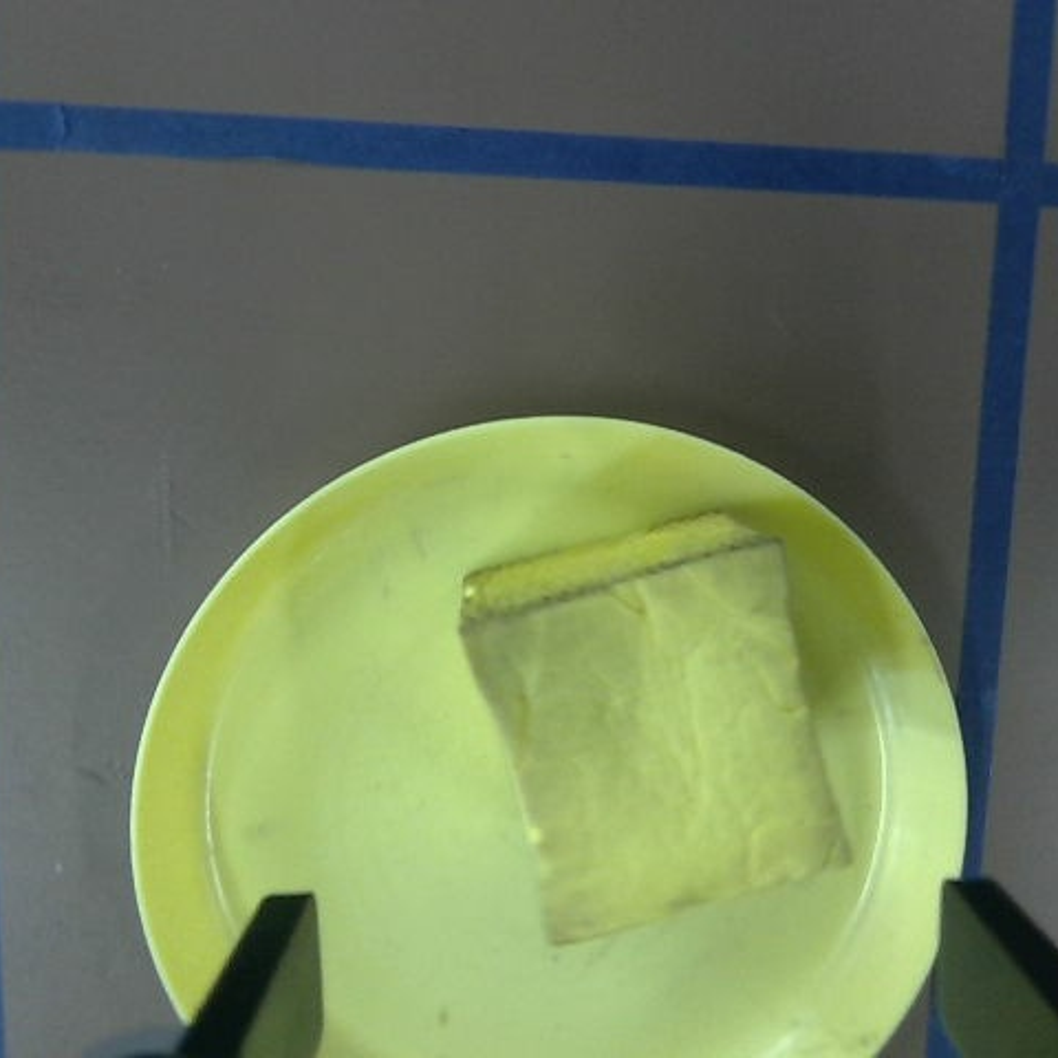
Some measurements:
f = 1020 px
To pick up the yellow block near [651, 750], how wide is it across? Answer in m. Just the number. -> 0.060
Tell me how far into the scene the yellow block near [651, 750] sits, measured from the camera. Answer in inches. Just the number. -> 8.0
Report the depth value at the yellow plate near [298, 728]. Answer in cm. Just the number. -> 23.3
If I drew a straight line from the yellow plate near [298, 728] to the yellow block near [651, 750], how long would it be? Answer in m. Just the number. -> 0.083
